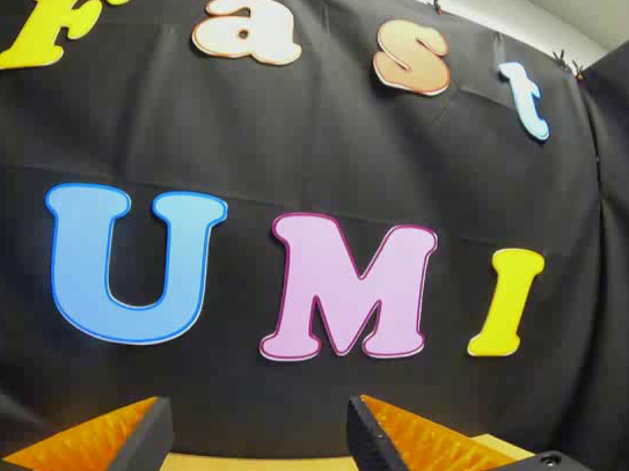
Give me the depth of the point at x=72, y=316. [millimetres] approximately 566 mm
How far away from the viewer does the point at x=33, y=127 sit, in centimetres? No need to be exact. approximately 56 cm
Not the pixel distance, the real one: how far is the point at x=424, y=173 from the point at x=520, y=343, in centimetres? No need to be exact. approximately 55 cm
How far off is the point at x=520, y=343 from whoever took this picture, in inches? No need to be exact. approximately 32 in
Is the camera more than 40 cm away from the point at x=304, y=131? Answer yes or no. yes
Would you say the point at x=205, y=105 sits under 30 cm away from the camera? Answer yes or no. no
